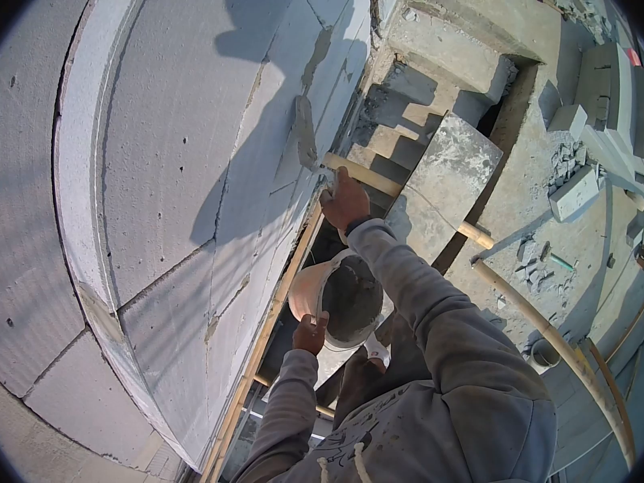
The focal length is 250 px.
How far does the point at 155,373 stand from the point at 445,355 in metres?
0.389

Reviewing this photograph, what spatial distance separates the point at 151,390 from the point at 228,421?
44.73 inches

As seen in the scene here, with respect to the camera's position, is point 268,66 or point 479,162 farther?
point 479,162

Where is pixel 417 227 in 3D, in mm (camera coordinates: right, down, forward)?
(409, -62, 1009)

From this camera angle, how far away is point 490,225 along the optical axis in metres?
1.032

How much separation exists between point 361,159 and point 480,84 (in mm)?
1282

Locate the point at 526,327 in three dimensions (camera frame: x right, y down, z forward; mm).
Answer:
(1436, 595, 1211)

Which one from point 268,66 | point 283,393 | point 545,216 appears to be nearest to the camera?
point 268,66

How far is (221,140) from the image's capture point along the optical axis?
0.247m

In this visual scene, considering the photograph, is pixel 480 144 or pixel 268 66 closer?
pixel 268 66

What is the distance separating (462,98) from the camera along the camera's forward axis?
1235 millimetres

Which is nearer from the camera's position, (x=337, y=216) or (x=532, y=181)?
(x=337, y=216)

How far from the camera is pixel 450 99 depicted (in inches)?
48.65

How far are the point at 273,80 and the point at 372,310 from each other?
0.674 m

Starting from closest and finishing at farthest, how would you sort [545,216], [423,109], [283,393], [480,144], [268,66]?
[268,66]
[283,393]
[480,144]
[545,216]
[423,109]

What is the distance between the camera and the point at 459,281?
119.0cm

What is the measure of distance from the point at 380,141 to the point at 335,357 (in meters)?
1.627

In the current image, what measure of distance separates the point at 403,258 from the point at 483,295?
116.7cm

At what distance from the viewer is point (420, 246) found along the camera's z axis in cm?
103.8

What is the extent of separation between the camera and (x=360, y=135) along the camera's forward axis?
1878 mm

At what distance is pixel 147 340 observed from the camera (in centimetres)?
22.9

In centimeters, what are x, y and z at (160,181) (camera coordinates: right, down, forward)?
(-14.1, -5.3, 17.8)

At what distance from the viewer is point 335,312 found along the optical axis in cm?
80.3
